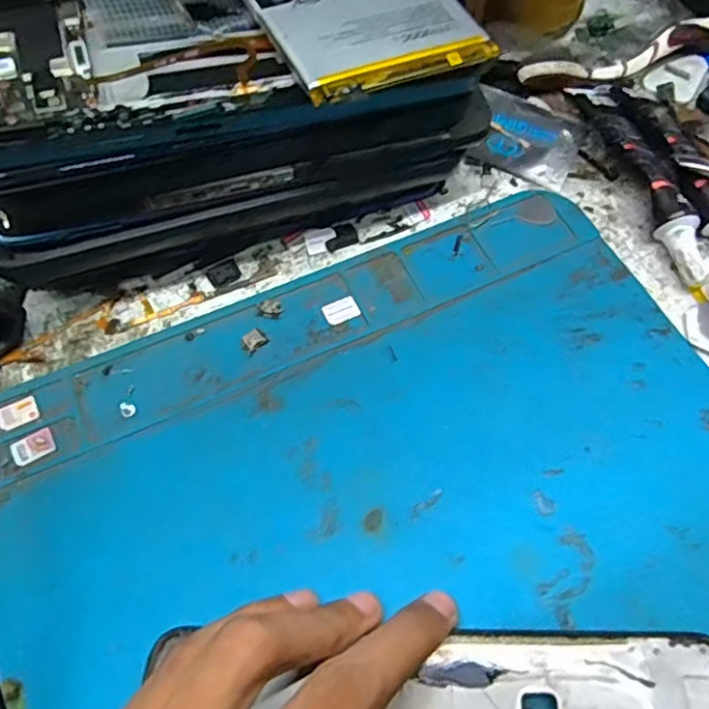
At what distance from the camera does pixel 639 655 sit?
177 millimetres

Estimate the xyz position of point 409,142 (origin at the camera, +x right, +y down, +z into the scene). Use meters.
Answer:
(0.020, -0.076, 0.223)

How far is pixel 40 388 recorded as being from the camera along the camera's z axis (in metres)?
0.225

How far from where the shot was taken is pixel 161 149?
190mm

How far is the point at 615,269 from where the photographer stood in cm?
24.2

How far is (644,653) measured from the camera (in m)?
0.178

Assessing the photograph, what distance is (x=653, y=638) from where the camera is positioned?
0.180 m

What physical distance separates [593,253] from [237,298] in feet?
0.459

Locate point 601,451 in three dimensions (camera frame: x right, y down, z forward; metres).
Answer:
(0.083, 0.032, 0.210)

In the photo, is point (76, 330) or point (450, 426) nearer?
point (450, 426)

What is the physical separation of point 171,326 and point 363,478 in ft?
0.297

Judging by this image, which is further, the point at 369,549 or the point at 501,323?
the point at 501,323

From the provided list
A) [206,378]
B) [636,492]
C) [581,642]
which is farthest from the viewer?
[206,378]

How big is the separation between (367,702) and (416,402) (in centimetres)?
9.6

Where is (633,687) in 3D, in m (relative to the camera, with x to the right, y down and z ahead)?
(0.076, 0.091, 0.173)

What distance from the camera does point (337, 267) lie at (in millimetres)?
245

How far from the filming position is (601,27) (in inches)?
11.95

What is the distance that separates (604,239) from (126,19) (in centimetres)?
18.8

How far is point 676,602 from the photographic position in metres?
0.188

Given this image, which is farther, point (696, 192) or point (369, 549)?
point (696, 192)

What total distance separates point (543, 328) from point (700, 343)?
0.191 ft

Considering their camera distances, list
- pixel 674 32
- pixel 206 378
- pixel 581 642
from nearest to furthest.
pixel 581 642
pixel 206 378
pixel 674 32

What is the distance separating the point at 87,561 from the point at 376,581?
0.290ft
